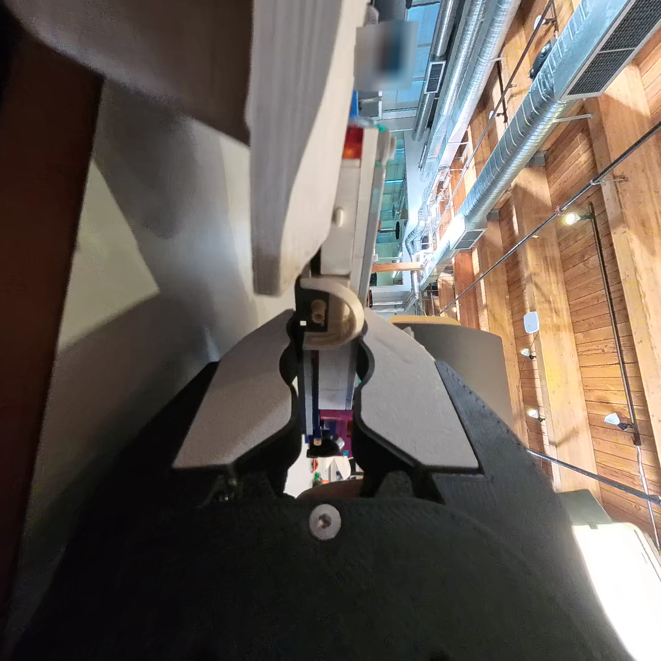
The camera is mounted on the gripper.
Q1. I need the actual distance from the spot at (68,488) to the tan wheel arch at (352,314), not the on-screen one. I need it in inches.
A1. About 3.5 inches, straight-line.

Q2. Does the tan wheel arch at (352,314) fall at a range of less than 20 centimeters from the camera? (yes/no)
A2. yes

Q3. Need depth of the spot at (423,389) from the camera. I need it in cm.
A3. Estimated at 8.3 centimeters.

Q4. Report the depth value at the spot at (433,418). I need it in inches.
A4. The camera is 2.9 inches from the spot at (433,418).

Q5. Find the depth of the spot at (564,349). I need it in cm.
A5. I'd estimate 324.7 centimeters.

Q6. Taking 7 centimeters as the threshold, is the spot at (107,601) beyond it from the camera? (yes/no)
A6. no

